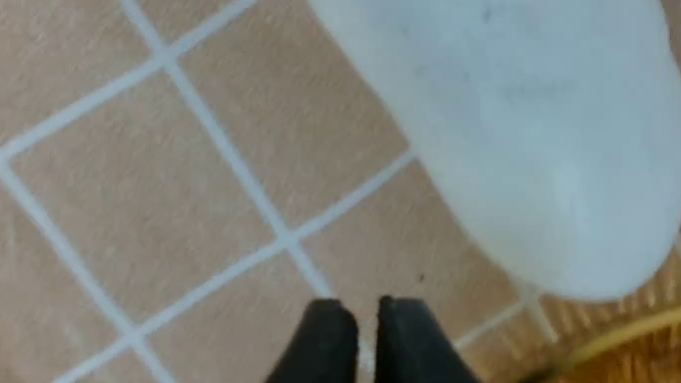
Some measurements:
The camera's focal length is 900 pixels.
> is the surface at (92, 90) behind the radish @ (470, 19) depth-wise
Yep.
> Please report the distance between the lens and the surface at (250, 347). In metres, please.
About 0.203 m.
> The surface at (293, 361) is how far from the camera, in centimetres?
About 9.7 cm.
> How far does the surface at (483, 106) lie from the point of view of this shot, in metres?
About 0.158 m.
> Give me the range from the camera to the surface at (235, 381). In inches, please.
About 8.1 in.
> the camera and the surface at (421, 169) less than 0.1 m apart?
Nope.
